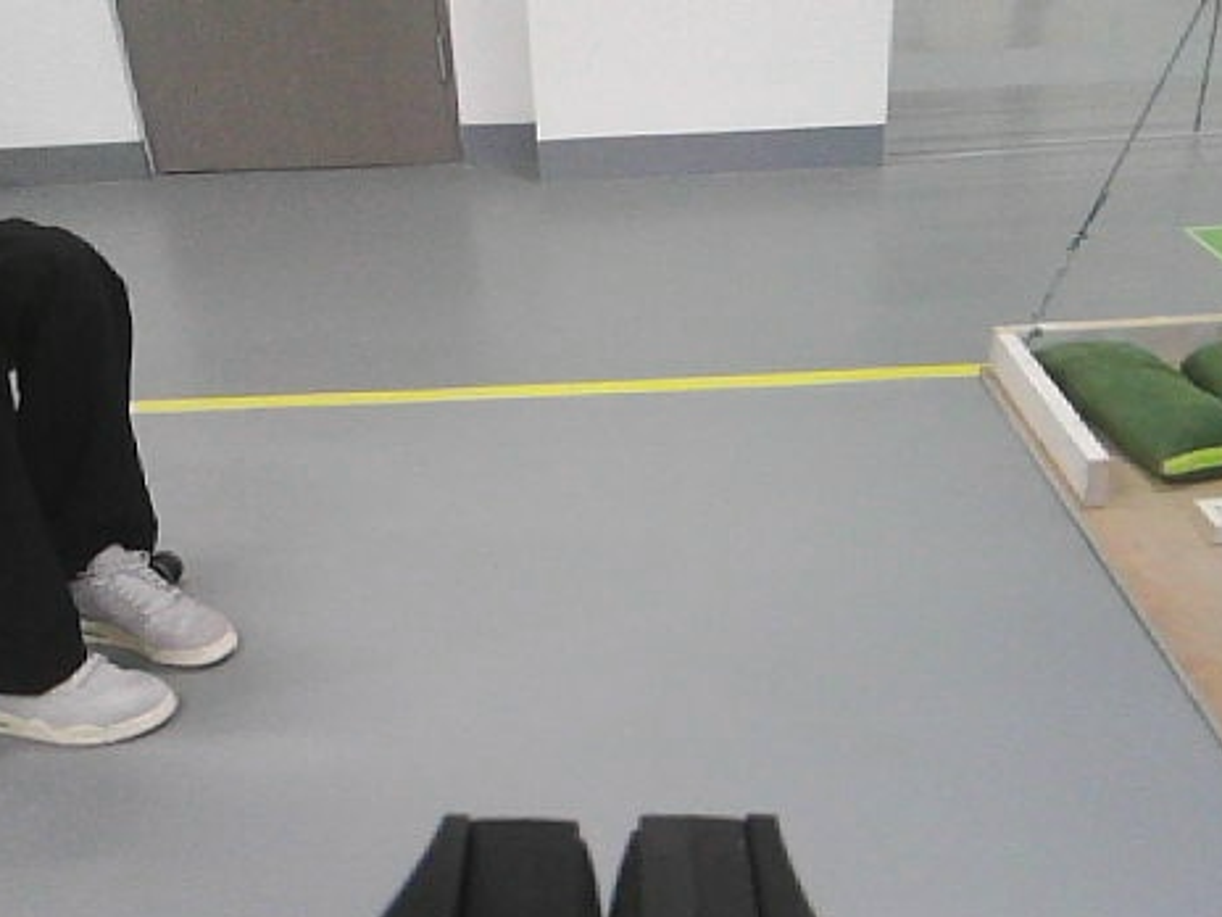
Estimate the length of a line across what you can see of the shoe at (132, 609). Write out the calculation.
Actual size ≈ 19.2 cm
Endpoints: (85, 571), (199, 665)
Size in the image = √((199 − 85)² + (665 − 571)²) = 148 px
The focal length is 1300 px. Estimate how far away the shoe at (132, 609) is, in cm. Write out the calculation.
Distance from the camera = focal length × actual size ÷ size in the image = 1300 × 19.2 ÷ 148 = 168.6 cm
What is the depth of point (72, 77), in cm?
374.9
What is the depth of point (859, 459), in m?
2.13
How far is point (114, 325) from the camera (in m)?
1.56
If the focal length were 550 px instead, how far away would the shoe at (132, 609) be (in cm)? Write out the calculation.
Distance from the camera = focal length × actual size ÷ size in the image = 550 × 19.2 ÷ 148 = 71.4 cm
